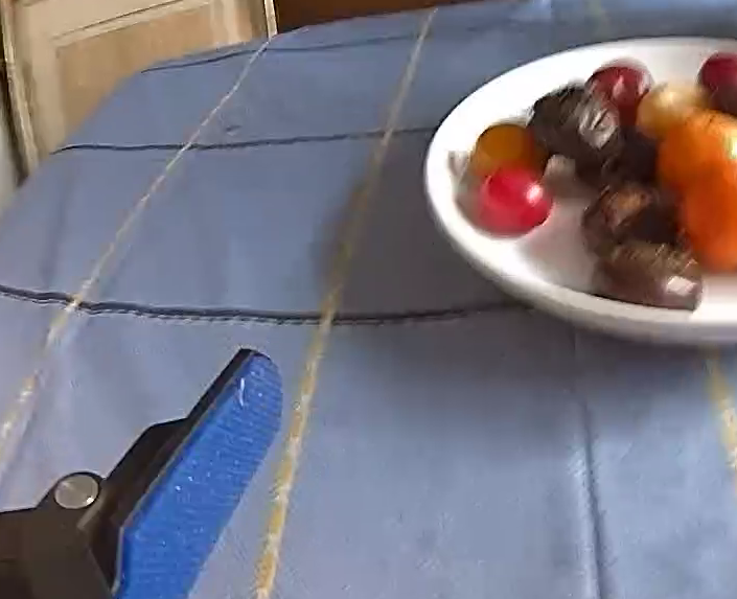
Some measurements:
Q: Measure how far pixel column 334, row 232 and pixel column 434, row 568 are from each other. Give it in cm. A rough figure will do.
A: 19 cm
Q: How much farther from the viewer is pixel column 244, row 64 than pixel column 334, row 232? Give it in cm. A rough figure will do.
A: 22 cm
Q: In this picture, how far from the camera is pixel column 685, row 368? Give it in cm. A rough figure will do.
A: 22 cm
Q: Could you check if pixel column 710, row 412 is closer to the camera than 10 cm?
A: nope
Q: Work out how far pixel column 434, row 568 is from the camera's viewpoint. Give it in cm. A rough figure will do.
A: 19 cm
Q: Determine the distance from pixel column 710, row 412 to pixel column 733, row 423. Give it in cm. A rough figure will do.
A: 1 cm
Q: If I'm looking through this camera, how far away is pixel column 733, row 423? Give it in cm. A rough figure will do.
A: 19 cm
